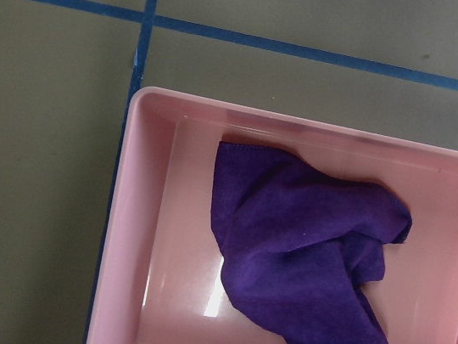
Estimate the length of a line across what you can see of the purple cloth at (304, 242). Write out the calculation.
Physical size ≈ 15.9 cm
Edges: (287, 343), (317, 169)
Apparent size = √((317 − 287)² + (343 − 169)²) = 177 px
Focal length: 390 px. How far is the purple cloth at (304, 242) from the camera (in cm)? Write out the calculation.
Distance from the camera = focal length × physical size / apparent size = 390 × 15.9 / 177 = 35.0 cm
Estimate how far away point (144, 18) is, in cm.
36.5
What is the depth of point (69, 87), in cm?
36.7
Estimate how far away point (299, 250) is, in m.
0.337
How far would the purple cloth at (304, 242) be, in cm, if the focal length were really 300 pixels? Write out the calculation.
Distance from the camera = focal length × physical size / apparent size = 300 × 15.9 / 177 = 26.9 cm
